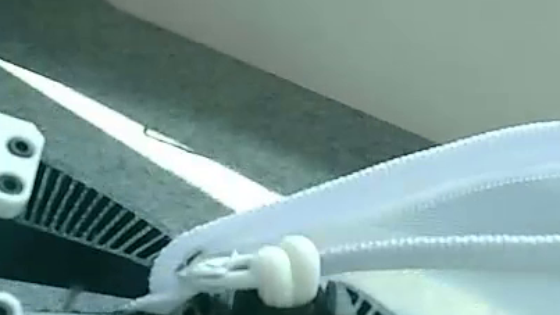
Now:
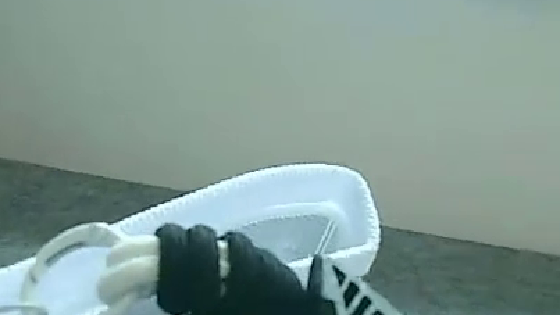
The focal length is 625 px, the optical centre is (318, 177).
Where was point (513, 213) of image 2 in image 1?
out of view
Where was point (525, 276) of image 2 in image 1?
out of view
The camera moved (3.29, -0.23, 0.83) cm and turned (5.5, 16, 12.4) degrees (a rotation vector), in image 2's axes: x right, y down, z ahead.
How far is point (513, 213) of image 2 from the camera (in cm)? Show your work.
Match in image 1: out of view, so can't triangulate
Depth by eye ~ 50.5 cm
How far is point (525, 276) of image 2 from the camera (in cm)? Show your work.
Match in image 1: out of view, so can't triangulate
Depth by eye ~ 48.3 cm
